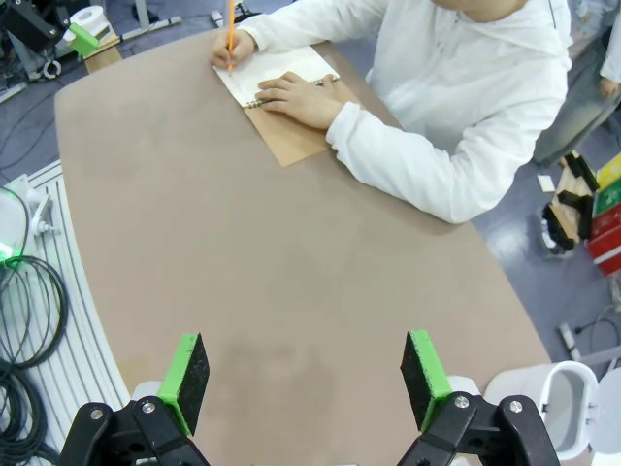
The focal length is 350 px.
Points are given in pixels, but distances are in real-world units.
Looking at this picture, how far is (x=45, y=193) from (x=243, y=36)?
53.9 cm

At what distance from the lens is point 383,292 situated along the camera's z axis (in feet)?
1.637

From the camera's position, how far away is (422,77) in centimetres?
59.4

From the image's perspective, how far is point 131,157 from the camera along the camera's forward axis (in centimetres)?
52.2

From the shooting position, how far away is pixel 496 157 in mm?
473

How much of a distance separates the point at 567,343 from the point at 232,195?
1868mm

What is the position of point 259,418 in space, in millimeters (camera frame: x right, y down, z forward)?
(-66, 228, 410)

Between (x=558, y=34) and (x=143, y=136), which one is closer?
(x=558, y=34)

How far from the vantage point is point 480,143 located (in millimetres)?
484

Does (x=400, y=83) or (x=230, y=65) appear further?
(x=400, y=83)

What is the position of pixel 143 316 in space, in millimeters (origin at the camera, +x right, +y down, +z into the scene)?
(-228, 103, 436)

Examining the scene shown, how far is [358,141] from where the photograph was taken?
1.701ft

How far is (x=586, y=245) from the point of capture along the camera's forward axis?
1.736 meters

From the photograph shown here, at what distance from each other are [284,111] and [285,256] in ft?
0.819

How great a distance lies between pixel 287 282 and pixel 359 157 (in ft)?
0.707

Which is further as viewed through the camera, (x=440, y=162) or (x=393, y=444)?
(x=440, y=162)

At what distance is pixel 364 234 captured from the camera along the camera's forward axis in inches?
20.85
